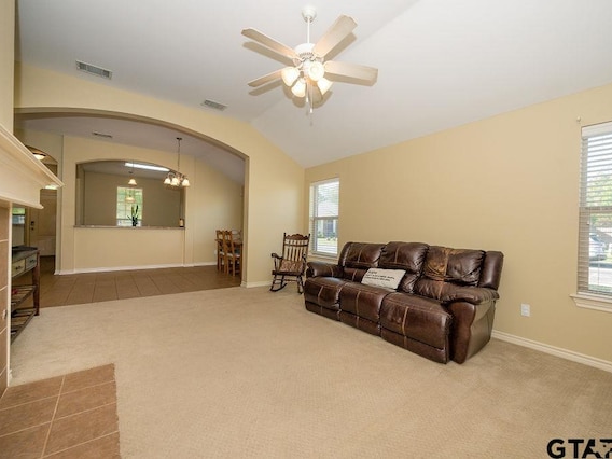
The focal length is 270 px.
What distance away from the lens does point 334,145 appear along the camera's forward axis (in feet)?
15.2

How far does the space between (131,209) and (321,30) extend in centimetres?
829

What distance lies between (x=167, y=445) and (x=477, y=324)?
2389mm

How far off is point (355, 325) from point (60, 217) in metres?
6.41

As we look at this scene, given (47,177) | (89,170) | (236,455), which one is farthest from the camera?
(89,170)

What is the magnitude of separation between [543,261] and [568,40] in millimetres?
1866

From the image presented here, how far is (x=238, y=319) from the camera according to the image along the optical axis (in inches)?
128

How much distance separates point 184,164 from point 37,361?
576 cm

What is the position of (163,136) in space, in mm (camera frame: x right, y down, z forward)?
(-3027, -1979, 5764)

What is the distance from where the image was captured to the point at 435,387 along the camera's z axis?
6.27 ft

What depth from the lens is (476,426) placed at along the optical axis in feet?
5.03

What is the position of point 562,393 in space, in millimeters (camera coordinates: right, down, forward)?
(1800, 1150, 1860)

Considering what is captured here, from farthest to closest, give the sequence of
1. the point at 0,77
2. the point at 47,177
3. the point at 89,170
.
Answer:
the point at 89,170
the point at 47,177
the point at 0,77

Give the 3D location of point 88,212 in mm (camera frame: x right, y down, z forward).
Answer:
(-6988, -536, 8774)

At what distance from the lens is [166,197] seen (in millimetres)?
9905

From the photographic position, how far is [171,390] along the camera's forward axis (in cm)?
184

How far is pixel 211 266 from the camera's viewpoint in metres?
7.35

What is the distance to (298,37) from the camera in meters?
2.66

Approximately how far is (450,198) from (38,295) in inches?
199

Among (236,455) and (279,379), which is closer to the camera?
(236,455)

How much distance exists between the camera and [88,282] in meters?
5.01

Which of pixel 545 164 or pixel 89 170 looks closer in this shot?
pixel 545 164
